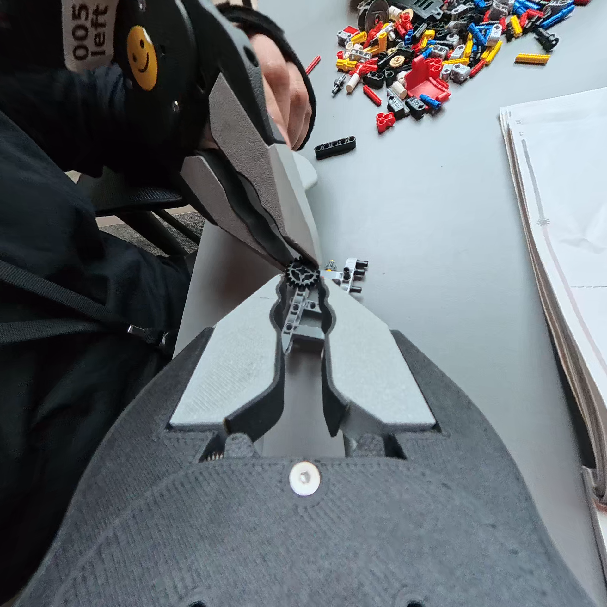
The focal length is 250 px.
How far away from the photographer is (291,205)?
133 millimetres

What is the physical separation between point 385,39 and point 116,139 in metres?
0.30

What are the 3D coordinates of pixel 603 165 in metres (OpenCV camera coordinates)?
(0.199, -0.091, 0.169)

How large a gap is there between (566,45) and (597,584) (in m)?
0.36

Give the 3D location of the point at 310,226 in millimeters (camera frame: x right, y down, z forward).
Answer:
(4, -42, 140)

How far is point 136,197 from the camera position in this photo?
13.57 inches

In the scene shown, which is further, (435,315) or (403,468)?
(435,315)

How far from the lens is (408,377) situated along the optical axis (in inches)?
3.00

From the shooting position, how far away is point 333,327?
0.10 meters

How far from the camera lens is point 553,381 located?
0.14 meters

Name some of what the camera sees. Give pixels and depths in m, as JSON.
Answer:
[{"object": "bench", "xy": [426, 229], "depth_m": 0.196}, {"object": "black gear", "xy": [300, 274], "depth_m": 0.149}, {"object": "white printed label", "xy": [88, 33], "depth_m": 0.123}, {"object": "open booklet", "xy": [565, 229], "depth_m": 0.161}, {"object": "yellow smiley sticker", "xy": [142, 57], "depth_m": 0.136}]

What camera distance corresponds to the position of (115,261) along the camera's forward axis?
0.881ft

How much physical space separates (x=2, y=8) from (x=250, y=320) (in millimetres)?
144

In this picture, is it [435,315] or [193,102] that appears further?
[435,315]

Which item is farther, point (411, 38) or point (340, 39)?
point (340, 39)

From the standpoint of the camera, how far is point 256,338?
9.0 centimetres

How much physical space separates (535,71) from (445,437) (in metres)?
0.31

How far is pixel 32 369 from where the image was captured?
0.589 feet
